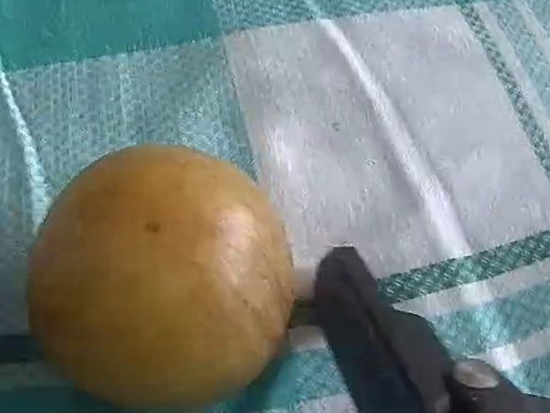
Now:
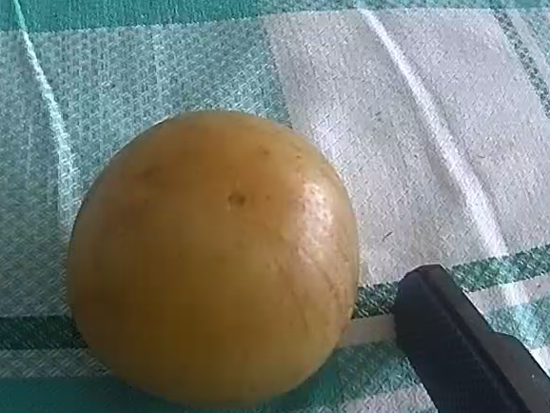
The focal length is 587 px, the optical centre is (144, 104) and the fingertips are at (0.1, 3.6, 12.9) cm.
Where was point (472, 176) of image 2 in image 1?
[433, 178]
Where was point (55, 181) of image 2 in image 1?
[29, 210]
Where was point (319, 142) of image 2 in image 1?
[274, 156]
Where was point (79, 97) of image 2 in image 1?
[51, 130]
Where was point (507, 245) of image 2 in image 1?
[469, 244]
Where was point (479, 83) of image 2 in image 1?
[441, 83]
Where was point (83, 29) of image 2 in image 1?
[54, 64]
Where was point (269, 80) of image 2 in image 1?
[228, 99]
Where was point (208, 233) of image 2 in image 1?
[123, 260]
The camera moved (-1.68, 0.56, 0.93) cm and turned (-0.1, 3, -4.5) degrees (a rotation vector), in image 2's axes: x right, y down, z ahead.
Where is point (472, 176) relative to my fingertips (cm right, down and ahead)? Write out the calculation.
Same point in image 1: (433, 178)
Lens distortion: too large to triangulate
Estimated depth ≈ 12.3 cm
Right of the camera ≈ 7.8 cm
Down from the camera ≈ 1.7 cm
From the fingertips = (right, down, depth) - fingertips = (7.8, 1.7, 12.3) - (0.1, 3.6, 12.9) = (7.7, -1.9, -0.6) cm
Between the fingers? no
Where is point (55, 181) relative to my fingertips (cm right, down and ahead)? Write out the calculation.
Same point in image 1: (29, 210)
Lens distortion: small
Corrected for the turn = (29, 210) rotated by (0.1, -3, 4.5) degrees = (-11, 200)
Parallax in x = -11 - 55 = -66 px
Pixels from centre = -11 - 144 = -155 px
Depth = (focal length × move right - pixels from centre × move ahead) / parallax = (587 × (-1.68) - (-155) × 0.93) / (-66) = (-986.16 - (-144.15)) / (-66) = -842.01 / (-66) = 12.8 cm
Right of the camera = (x - centre x) × depth / focal length = (55 - 144) × 12.8 / 587 = -1.9 cm
Down from the camera = (y - centre y) × depth / focal length = (181 - 104) × 12.8 / 587 = 1.7 cm
From the fingertips = (right, down, depth) - fingertips = (-1.9, 1.7, 12.8) - (0.1, 3.6, 12.9) = (-2.0, -1.9, -0.1) cm
Between the fingers? no
